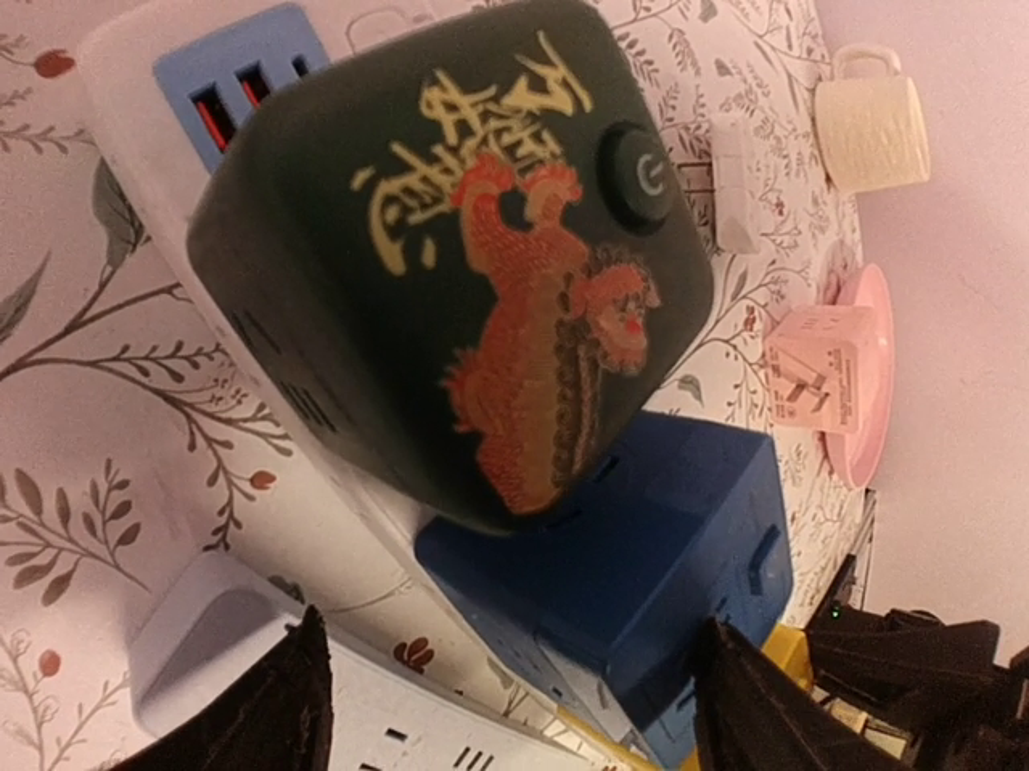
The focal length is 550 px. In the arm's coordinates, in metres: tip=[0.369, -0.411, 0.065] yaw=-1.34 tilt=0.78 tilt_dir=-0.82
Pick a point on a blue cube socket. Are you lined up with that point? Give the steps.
Blue cube socket: pixel (595, 603)
Going straight down, the gripper lands at: (512, 655)
Error right in the picture ≈ 0.003 m
Error up in the picture ≈ 0.018 m
Picture right, in the arm's axes = (cos(yaw), sin(yaw)) = (cos(-1.34), sin(-1.34)) = (0.229, -0.973)
Picture up, in the arm's axes = (-sin(yaw), cos(yaw)) = (0.973, 0.229)
Move = error right × picture right + error up × picture up = 0.003 × (0.229, -0.973) + 0.018 × (0.973, 0.229) = (0.018, 0.001) m
Target = tip + move = (0.369, -0.411) + (0.018, 0.001) = (0.387, -0.410) m
Distance to move = √(0.018² + 0.001²) = 0.018 m
Lined up (within 0.02 m)? 0.018 < 0.02, so yes
